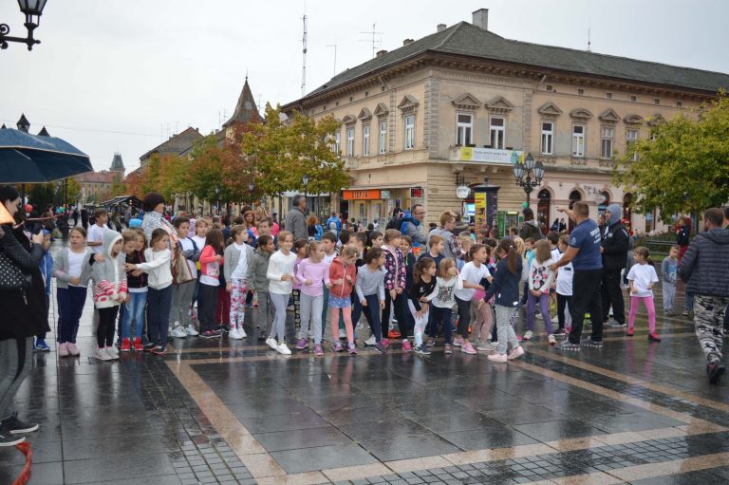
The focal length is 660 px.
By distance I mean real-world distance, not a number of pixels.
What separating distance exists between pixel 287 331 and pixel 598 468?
21.2 ft

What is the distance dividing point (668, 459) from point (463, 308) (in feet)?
14.9

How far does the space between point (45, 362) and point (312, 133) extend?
32.5 meters

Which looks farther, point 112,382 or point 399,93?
point 399,93

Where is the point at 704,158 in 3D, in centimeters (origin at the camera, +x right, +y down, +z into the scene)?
(1428, -355, 2775)

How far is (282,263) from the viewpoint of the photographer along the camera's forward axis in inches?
365

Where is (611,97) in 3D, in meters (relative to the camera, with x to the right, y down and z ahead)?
(15.46, -9.08, 41.34)

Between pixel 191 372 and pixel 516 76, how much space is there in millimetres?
33909

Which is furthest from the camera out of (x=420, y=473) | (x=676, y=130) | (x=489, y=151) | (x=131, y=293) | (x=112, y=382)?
(x=489, y=151)

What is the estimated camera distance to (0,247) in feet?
17.2

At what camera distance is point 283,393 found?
22.9ft

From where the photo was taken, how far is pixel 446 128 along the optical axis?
36531 millimetres

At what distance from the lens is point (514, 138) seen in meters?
38.4

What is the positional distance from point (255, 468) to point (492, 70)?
3501 cm

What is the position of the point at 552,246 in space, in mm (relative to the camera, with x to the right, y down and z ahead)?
(3453, 70, 12117)

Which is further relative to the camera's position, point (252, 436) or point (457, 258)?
point (457, 258)

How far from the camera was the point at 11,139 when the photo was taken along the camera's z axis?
23.5 feet

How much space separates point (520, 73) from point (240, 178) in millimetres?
23236

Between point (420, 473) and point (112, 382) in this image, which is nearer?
point (420, 473)

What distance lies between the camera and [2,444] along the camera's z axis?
16.6ft

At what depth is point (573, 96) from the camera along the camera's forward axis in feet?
131

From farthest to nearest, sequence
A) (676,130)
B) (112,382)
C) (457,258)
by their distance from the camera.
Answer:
(676,130) → (457,258) → (112,382)

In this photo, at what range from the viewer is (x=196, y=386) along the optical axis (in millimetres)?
7137
